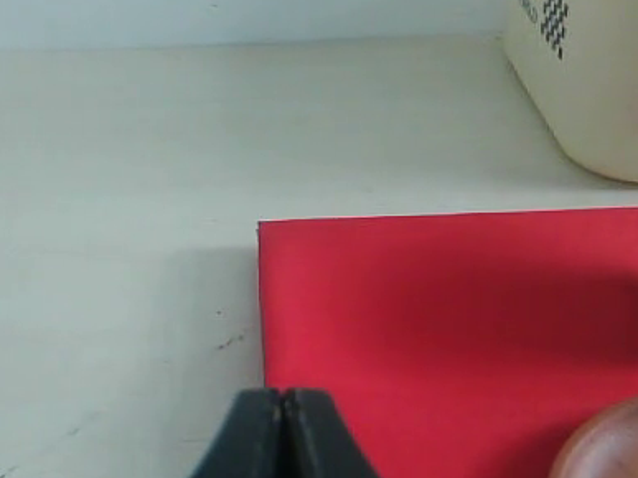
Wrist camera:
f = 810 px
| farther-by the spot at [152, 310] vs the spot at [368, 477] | 308 millimetres. |
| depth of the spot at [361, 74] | 617 millimetres. |
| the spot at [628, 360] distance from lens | 359 millimetres. |
